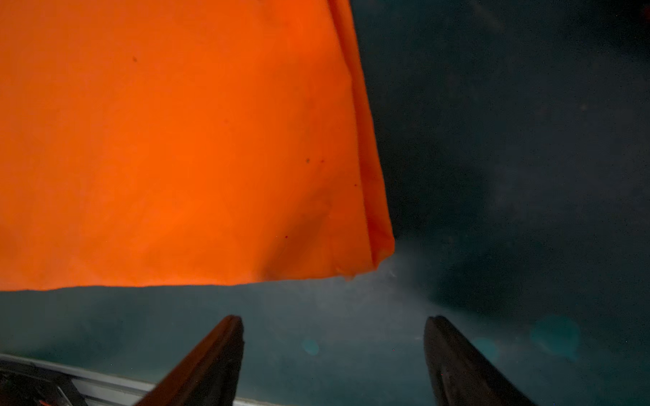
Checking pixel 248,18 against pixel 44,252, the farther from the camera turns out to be pixel 44,252.
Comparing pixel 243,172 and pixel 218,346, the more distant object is pixel 243,172.
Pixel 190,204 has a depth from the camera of 0.114 meters.
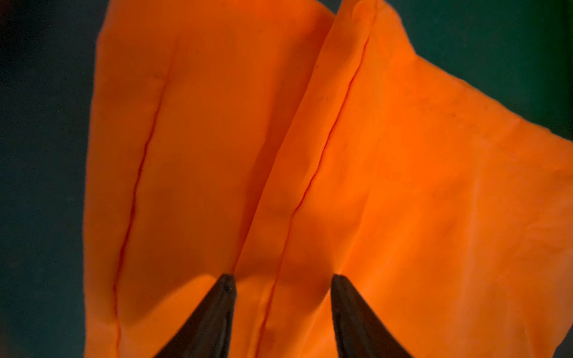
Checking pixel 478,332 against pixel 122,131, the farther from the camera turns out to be pixel 478,332.
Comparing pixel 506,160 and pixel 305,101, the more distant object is pixel 506,160.
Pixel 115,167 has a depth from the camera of 0.099 meters.
